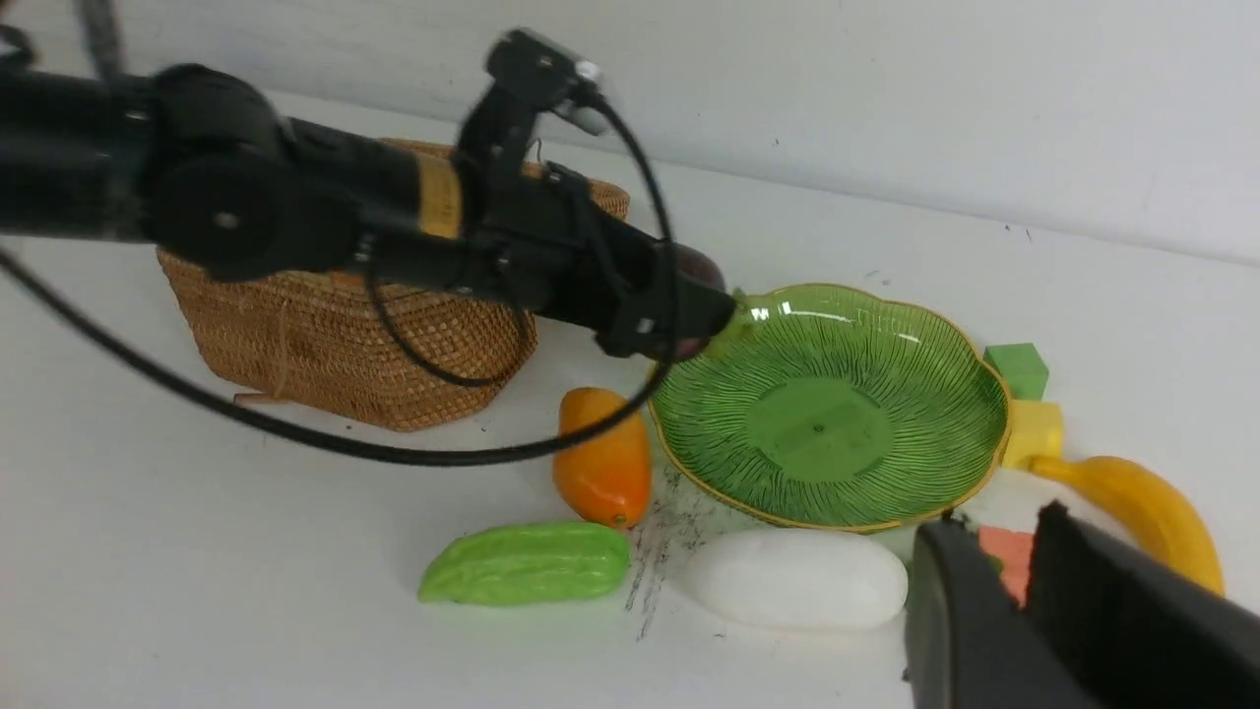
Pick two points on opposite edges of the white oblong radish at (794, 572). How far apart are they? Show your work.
Actual size ~ 5.8 cm
Edge pixels: (794, 529), (794, 629)
Size in the image = 629 - 529 = 100 px
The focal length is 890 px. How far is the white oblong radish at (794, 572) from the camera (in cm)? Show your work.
Depth = focal length * actual size / size in the image = 890 * 5.8 / 100 = 51.6 cm
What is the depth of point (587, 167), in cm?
97.9
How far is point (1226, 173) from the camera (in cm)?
76.4
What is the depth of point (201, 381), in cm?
73.4
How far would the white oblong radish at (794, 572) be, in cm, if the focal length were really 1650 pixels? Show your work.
Depth = focal length * actual size / size in the image = 1650 * 5.8 / 100 = 95.7 cm
